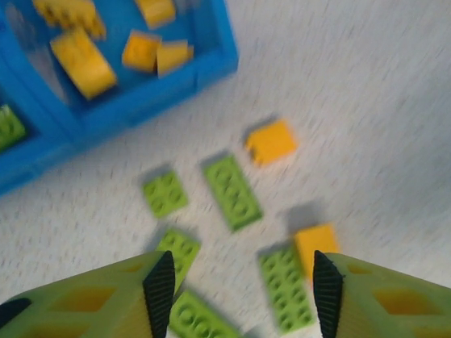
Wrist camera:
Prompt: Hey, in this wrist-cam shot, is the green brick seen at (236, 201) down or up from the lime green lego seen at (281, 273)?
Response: Up

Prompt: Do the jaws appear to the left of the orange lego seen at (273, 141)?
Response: Yes

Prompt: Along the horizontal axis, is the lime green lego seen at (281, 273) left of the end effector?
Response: No

